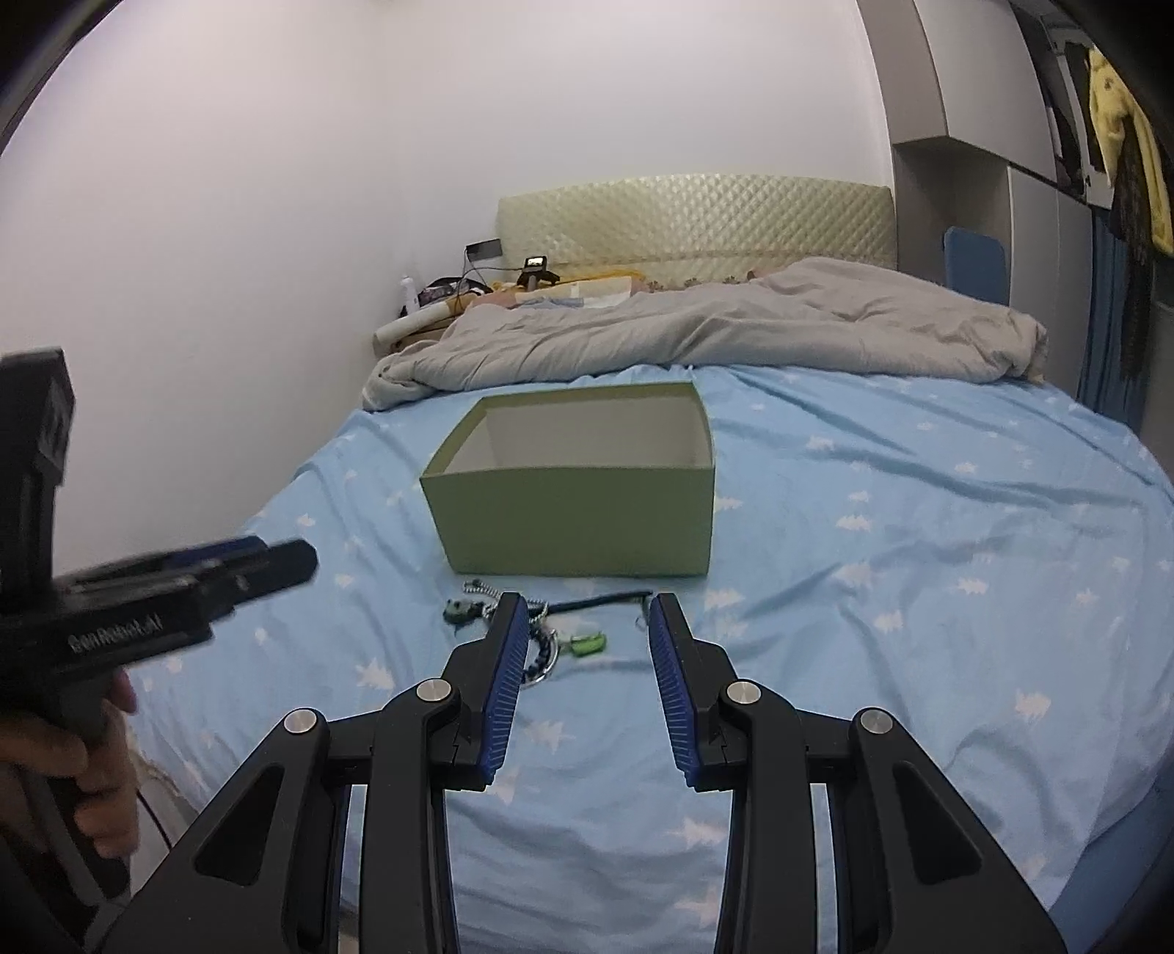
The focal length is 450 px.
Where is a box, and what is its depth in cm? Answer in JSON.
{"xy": [580, 514], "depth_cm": 35.4}
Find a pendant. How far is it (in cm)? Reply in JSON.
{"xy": [587, 645], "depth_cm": 31.2}
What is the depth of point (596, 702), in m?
0.27
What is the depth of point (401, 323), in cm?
154.0
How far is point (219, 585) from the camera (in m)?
0.11
